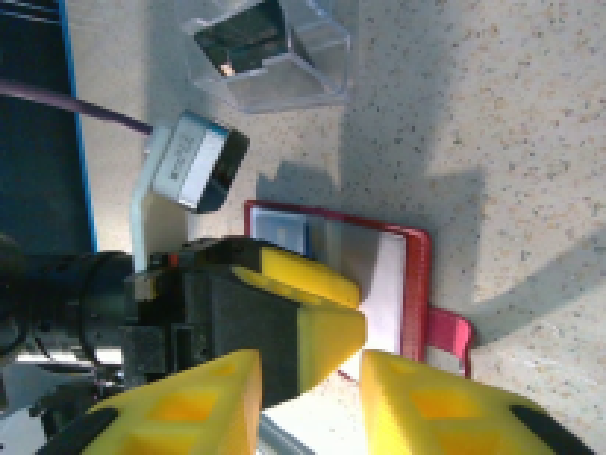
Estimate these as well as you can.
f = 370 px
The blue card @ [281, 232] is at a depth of 0.25 metres.
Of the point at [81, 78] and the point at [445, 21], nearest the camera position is the point at [445, 21].
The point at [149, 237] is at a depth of 0.16 metres.
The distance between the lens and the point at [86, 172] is 0.68 metres.
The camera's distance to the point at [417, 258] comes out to 0.19 metres.
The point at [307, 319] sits 0.14 metres from the camera.
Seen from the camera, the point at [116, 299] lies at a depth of 0.17 metres.
